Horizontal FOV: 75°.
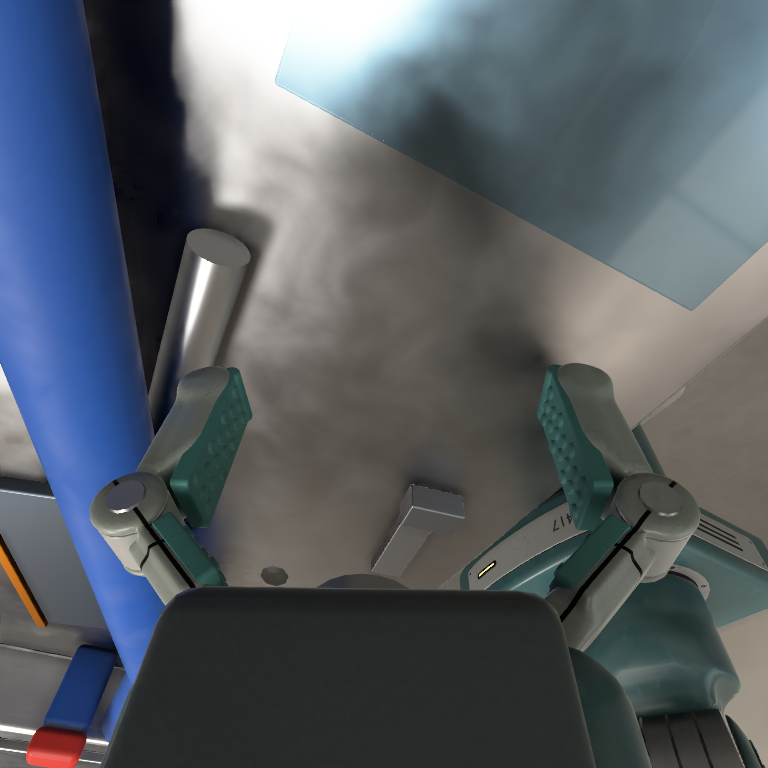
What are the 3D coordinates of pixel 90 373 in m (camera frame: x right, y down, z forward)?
(-0.134, -0.005, 0.228)

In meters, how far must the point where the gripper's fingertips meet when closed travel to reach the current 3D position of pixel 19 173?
0.149

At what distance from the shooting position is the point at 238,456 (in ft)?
1.275

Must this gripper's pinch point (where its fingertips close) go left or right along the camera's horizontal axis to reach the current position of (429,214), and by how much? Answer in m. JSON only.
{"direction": "right", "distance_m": 0.022}

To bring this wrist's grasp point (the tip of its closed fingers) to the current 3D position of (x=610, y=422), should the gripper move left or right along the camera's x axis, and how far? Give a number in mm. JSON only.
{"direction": "right", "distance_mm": 42}

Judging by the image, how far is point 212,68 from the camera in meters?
0.218

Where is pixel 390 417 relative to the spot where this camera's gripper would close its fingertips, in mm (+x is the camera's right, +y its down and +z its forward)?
(3, 23, 235)

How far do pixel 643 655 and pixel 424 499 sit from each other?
0.286 m

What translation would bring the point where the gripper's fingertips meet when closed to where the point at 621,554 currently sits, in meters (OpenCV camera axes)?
(0.035, 0.025, -0.043)

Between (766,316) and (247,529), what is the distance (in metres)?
0.421

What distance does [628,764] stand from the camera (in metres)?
0.048

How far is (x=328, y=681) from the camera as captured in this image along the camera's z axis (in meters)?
0.034

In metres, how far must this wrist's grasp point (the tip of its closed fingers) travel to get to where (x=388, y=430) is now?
0.246

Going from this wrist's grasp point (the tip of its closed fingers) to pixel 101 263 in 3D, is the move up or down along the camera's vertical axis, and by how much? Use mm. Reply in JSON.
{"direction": "up", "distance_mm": 50}

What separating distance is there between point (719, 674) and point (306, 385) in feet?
1.504

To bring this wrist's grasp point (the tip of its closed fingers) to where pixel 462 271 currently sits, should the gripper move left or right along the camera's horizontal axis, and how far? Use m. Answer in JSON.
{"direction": "right", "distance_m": 0.042}

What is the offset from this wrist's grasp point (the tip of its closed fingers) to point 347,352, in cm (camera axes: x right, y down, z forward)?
(-2.5, -2.1, 19.8)

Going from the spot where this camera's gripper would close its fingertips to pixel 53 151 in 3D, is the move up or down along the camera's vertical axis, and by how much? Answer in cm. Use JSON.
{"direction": "up", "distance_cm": 7.9}

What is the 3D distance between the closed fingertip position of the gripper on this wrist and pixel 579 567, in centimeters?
5.9

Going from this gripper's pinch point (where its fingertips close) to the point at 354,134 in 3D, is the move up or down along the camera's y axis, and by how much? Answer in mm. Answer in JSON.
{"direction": "up", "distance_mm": 118}
